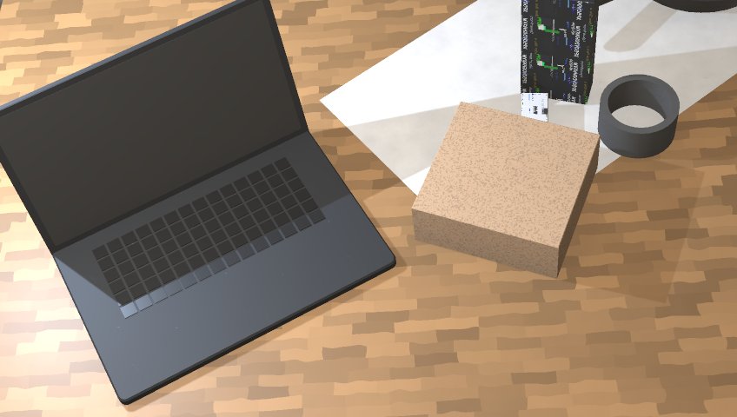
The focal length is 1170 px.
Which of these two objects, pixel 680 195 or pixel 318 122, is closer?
pixel 680 195

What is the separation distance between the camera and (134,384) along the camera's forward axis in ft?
4.28

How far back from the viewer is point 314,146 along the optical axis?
1.48 m

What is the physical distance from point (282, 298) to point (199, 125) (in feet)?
0.78

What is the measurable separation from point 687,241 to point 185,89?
60.9cm

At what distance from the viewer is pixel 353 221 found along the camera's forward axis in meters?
1.40

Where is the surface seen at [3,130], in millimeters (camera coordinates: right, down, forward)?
(-403, -86, 1293)

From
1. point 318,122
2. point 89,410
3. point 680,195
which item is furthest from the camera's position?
point 318,122

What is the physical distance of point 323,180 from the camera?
1444mm

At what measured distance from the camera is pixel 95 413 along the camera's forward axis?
4.271 feet

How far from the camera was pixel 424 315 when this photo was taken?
1.33m

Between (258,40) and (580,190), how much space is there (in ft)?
1.35

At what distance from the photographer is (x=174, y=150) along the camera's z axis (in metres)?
1.42

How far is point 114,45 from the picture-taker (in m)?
1.63

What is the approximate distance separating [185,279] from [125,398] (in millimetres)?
160

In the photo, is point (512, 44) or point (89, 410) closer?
point (89, 410)

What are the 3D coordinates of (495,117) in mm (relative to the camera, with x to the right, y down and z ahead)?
(153, -109, 1405)

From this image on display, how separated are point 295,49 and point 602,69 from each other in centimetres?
41.2

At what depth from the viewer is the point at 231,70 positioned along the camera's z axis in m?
1.39

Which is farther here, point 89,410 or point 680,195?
point 680,195

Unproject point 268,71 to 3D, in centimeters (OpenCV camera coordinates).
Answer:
(-12.1, -16.5, 141.1)

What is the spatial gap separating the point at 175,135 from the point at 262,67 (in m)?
0.13

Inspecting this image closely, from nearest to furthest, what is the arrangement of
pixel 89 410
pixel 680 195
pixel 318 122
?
pixel 89 410
pixel 680 195
pixel 318 122
